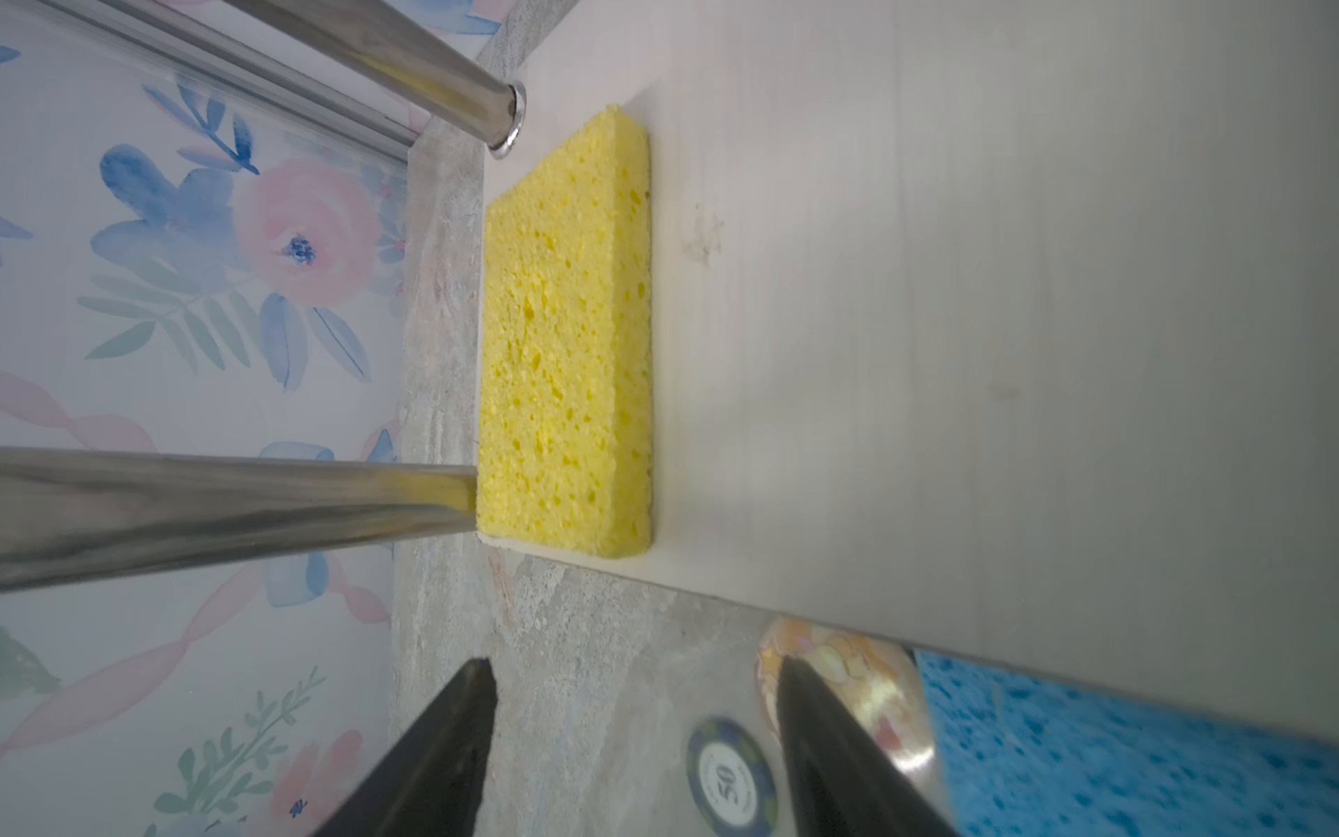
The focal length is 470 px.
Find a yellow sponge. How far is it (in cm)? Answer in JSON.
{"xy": [565, 393], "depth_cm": 14.3}
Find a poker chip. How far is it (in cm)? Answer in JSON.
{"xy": [732, 782], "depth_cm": 18.0}
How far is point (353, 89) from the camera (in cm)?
47.5
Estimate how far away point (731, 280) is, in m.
0.122
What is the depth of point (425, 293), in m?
0.442
